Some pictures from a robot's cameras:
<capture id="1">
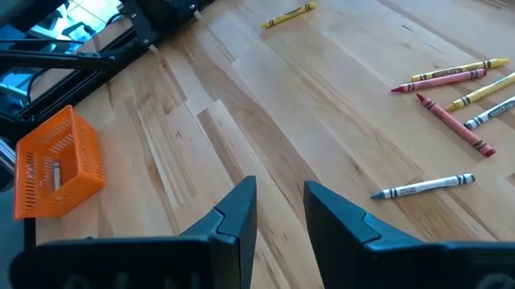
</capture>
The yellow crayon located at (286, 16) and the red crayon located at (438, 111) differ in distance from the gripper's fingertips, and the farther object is the yellow crayon.
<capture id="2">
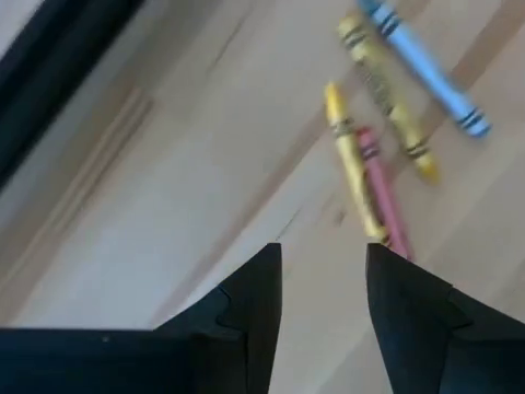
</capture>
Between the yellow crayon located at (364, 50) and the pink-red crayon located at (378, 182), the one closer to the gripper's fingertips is the pink-red crayon.
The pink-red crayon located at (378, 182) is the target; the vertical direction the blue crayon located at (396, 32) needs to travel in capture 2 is down.
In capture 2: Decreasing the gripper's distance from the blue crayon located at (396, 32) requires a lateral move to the right.
